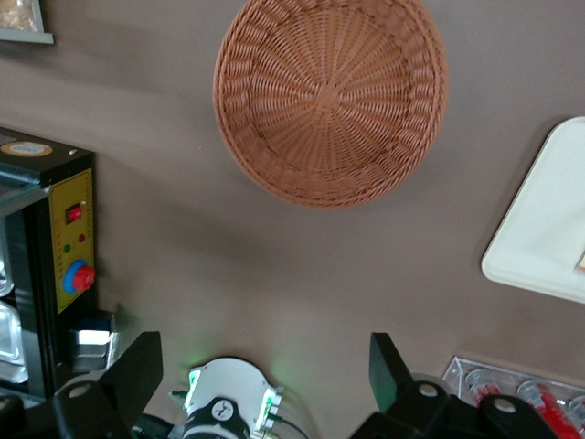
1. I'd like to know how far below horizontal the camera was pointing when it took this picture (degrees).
About 64 deg.
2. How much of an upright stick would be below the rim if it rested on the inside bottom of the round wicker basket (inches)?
About 2 inches.
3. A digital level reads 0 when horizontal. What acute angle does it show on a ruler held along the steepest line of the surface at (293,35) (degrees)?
About 1 deg.
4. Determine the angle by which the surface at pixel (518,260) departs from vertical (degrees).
About 89 deg.
